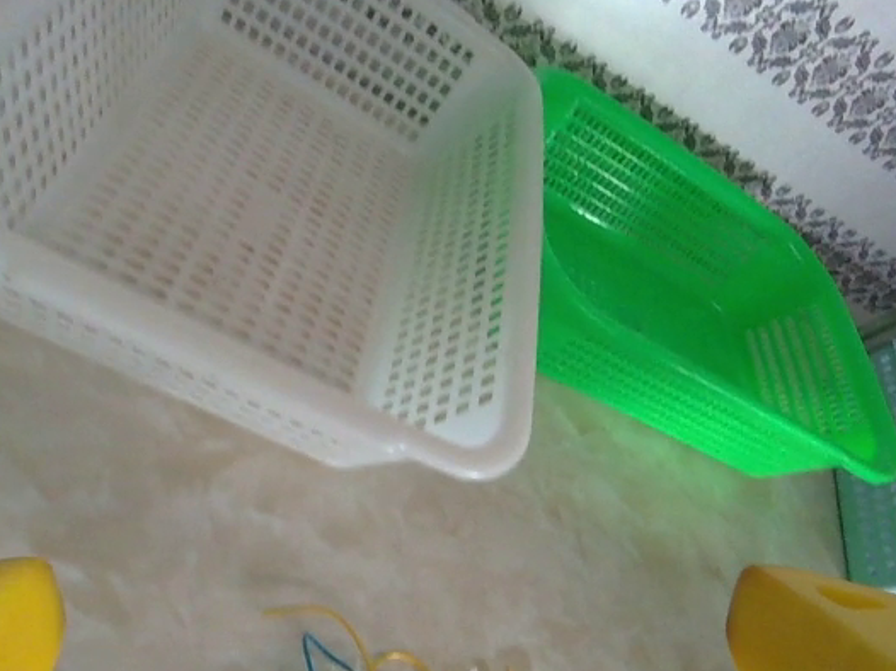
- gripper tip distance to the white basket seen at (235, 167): 36.8 centimetres
